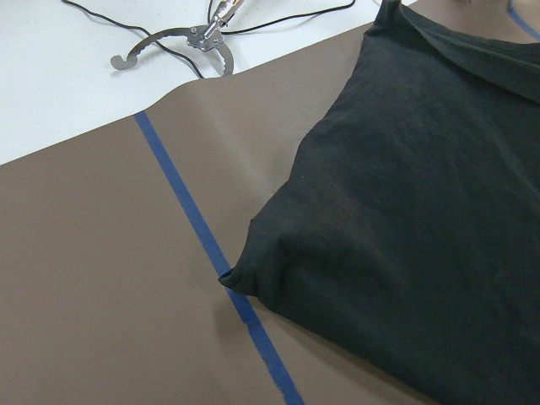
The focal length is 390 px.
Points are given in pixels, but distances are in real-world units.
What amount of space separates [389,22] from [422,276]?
0.878ft

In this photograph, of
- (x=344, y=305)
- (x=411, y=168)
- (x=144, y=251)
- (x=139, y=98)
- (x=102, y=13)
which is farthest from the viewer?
(x=102, y=13)

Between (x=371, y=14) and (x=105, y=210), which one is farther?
(x=371, y=14)

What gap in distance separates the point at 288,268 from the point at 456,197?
5.60 inches

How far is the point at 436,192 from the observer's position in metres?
0.30

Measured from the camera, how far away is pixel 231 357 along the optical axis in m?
0.25

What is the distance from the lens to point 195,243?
28.7 centimetres

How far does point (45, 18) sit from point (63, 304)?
0.51 metres

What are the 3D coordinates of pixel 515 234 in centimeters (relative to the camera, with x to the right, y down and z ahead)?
(17.9, 2.2, 28.6)

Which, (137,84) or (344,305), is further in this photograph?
(137,84)

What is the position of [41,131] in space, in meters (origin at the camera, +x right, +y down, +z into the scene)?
(-0.275, -0.088, 0.470)

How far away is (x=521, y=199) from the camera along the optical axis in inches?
11.87

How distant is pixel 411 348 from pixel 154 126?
0.866ft

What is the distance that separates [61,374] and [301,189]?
7.87 inches

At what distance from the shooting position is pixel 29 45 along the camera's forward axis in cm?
54.9

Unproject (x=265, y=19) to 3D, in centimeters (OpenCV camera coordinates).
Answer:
(-0.7, -27.5, 58.4)

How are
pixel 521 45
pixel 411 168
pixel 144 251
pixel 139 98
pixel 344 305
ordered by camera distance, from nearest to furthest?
pixel 344 305
pixel 144 251
pixel 411 168
pixel 521 45
pixel 139 98

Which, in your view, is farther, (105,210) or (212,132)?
(212,132)

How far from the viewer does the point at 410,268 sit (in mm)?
274

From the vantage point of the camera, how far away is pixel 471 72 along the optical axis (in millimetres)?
364

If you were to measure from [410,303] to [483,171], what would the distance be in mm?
130

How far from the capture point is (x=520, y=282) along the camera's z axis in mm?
269

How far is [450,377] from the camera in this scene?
239 mm
